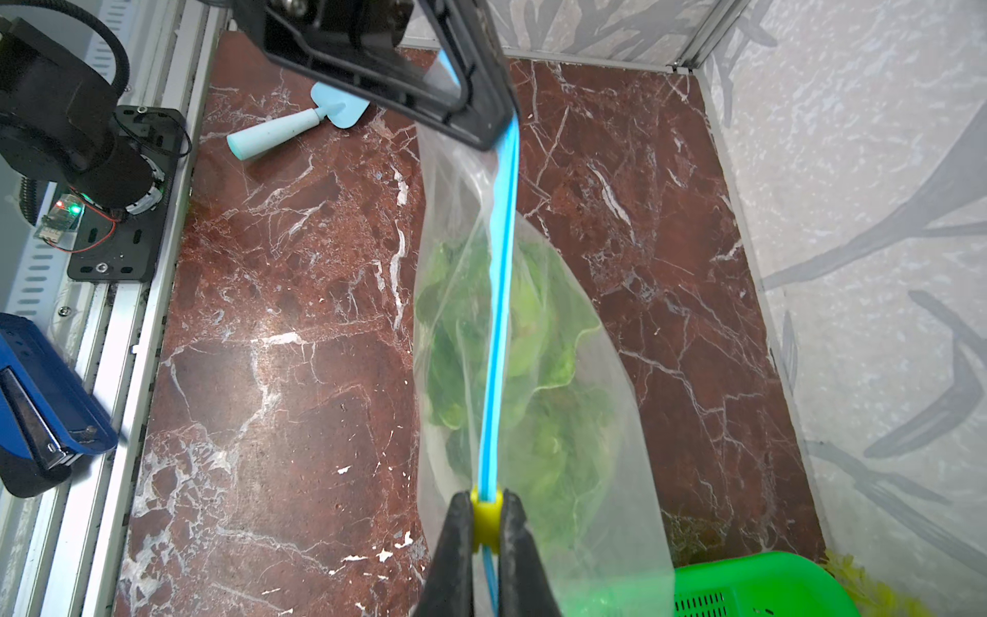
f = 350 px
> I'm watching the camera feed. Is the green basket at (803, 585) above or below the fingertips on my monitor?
below
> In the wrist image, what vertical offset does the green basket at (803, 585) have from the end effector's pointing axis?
down 23.0cm
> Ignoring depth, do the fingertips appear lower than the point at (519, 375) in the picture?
yes
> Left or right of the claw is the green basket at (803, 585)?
right
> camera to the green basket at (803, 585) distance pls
28.7cm
